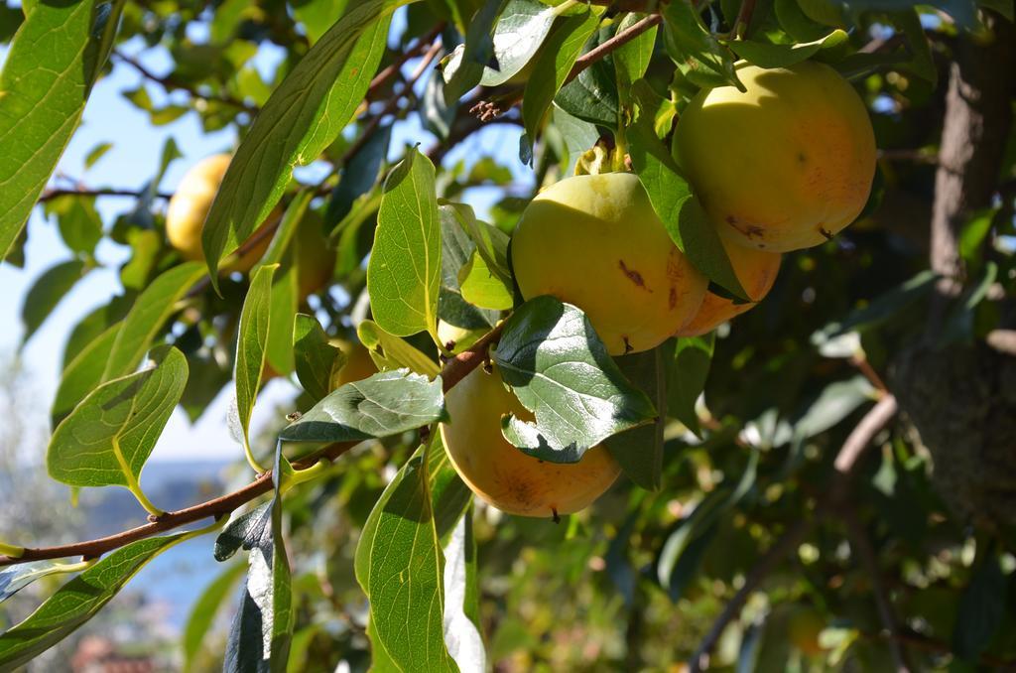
Prompt: Is the ripe yellow persimmon at (778, 155) more than 200 millimeters in width?
A: Yes
B: No
Response: B

Prompt: I'd like the real length of the fruit with brown spot at (510, 463), please.
A: 65 millimeters
B: 130 millimeters
Response: A

Prompt: Quick one: depth of the green leaf at (297, 124)?
A: 1556 millimeters
B: 556 millimeters
C: 784 millimeters
D: 1104 millimeters
Response: B

Prompt: Work out how far the fruit with brown spot at (510, 463) is from the ripe yellow persimmon at (778, 155).
A: 42 millimeters
B: 273 millimeters
C: 78 millimeters
D: 146 millimeters
Response: D

